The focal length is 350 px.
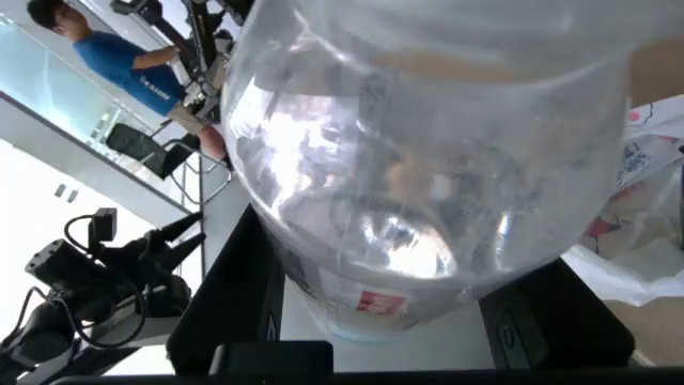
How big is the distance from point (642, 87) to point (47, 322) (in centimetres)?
91.6

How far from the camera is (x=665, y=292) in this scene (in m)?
0.394

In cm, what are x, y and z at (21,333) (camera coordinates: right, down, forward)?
(-41.6, 18.6, 45.1)

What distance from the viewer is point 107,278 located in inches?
19.08

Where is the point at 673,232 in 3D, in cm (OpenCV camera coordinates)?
(40.8, 5.1, 42.2)

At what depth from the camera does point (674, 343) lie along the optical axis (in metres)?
0.379

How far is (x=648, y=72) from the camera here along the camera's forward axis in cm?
54.1

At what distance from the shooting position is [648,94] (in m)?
0.529

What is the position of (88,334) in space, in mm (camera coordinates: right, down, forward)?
(-343, 195, 468)

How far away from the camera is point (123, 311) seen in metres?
0.494

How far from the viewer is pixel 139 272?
1.671 feet

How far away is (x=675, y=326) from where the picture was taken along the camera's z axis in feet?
1.268

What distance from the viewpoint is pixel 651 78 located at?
1.764ft
